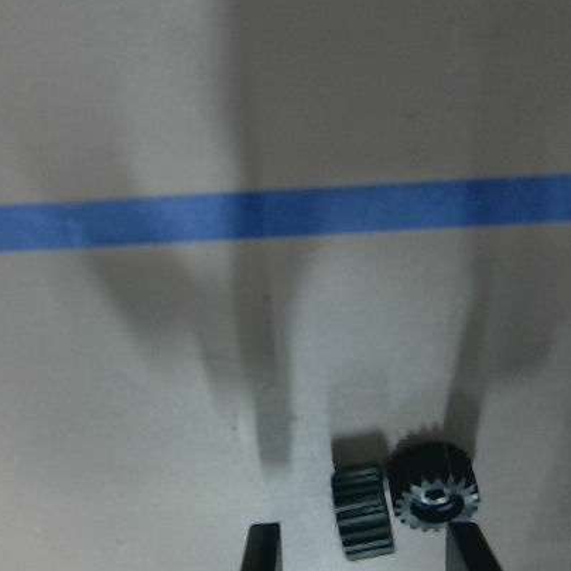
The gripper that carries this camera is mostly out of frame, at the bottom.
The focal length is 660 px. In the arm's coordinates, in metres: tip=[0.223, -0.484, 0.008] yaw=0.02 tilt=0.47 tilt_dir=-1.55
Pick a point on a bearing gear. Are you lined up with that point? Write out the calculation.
Bearing gear: pixel (410, 498)
Going straight down, the gripper lands at: (361, 541)
Offset right in the picture: about 0.012 m
Offset up in the picture: about 0.015 m
Picture right, in the arm's axes = (cos(yaw), sin(yaw)) = (cos(0.02), sin(0.02)) = (1.000, 0.020)
Picture up, in the arm's axes = (-sin(yaw), cos(yaw)) = (-0.020, 1.000)
Move = offset right * picture right + offset up * picture up = 0.012 * (1.000, 0.020) + 0.015 * (-0.020, 1.000) = (0.012, 0.015) m
Target = tip + move = (0.223, -0.484) + (0.012, 0.015) = (0.235, -0.469) m
Distance to move = sqrt(0.012^2 + 0.015^2) = 0.019 m
Lined up (within 0.02 m)? 0.019 < 0.02, so yes
